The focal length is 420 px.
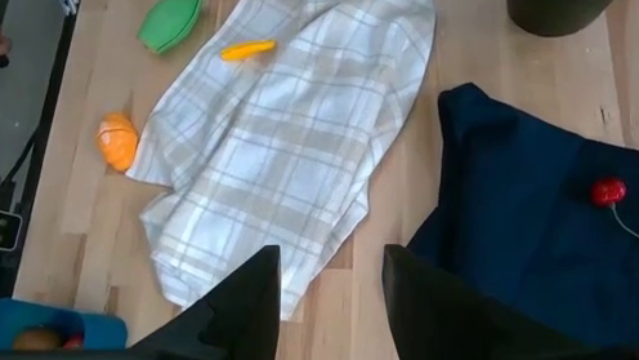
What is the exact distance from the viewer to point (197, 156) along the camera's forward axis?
443mm

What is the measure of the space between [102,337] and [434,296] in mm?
397

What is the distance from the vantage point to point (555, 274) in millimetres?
329

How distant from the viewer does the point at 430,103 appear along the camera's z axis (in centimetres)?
40.7

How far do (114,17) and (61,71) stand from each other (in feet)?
0.34

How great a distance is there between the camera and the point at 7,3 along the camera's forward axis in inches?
80.27

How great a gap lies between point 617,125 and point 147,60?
504 mm

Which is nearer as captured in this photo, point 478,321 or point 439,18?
point 478,321

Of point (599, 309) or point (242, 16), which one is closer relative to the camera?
point (599, 309)

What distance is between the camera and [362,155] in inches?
15.08

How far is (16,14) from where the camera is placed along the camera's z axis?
199.2cm

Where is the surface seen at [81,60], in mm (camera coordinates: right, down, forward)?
(-322, -162, 550)

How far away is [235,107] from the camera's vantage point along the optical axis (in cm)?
45.0

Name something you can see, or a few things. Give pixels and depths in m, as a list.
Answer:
- red cherry [608,190]: 0.330 m

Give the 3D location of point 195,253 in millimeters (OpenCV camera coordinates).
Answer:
(-121, 71, 399)

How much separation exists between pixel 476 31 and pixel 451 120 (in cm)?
11.5

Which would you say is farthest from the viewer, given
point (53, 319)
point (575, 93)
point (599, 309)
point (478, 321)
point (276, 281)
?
point (53, 319)

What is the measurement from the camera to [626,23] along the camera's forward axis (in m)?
0.38
